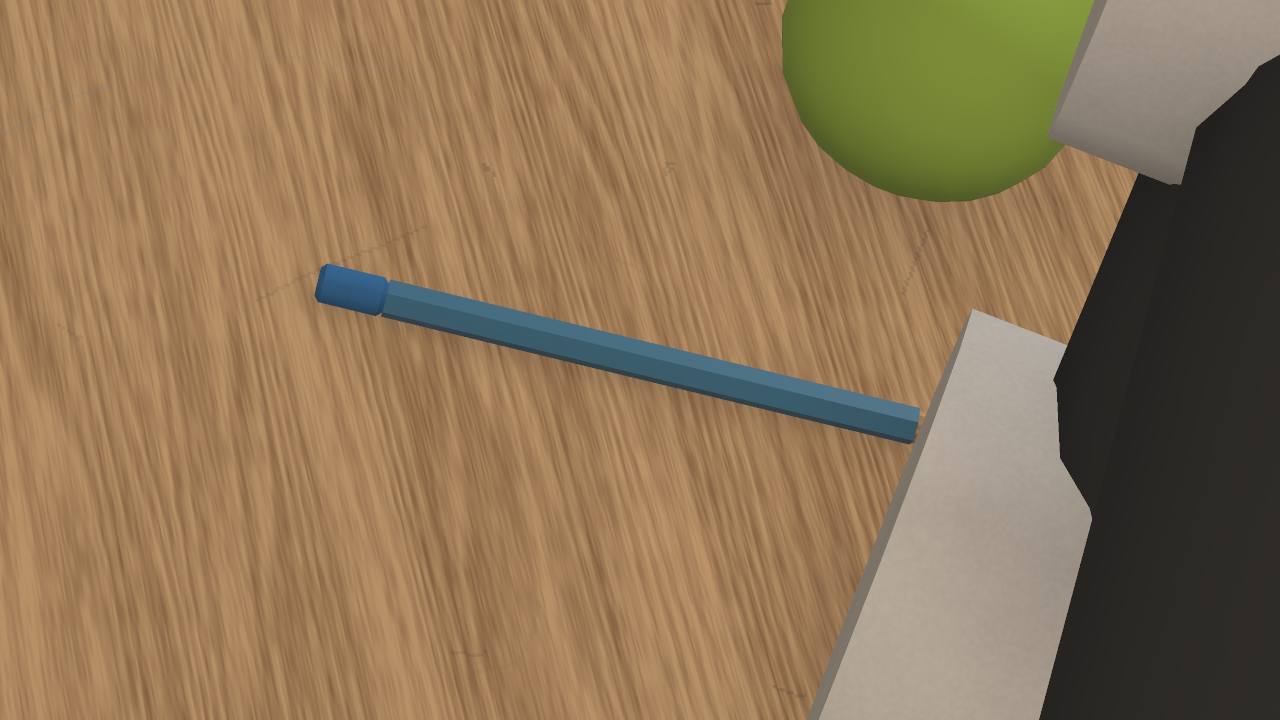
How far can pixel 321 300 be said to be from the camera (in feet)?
2.894

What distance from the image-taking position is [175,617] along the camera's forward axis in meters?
0.826

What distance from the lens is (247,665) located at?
32.40 inches

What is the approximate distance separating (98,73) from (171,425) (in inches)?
3.63

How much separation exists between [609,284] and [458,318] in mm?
38

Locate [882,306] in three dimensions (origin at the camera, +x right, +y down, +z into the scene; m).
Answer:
(0.049, -0.011, 0.920)

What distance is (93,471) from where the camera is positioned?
84.5cm

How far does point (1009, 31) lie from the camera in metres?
0.901

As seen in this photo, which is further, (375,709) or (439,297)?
(439,297)

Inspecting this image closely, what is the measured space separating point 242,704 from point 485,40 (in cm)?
18.5

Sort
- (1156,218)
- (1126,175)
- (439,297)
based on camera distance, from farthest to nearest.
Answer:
1. (1126,175)
2. (439,297)
3. (1156,218)

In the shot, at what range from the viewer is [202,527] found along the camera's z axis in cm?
84.2

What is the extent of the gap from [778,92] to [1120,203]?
0.075 metres

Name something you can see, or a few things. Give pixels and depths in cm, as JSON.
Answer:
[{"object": "pencil", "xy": [617, 354], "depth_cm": 88.5}]

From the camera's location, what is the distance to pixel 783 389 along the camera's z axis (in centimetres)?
88.8

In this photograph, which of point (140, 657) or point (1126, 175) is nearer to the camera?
point (140, 657)

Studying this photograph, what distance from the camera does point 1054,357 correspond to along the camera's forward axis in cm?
60.1

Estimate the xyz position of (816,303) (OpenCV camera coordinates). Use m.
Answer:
(0.035, -0.011, 0.916)
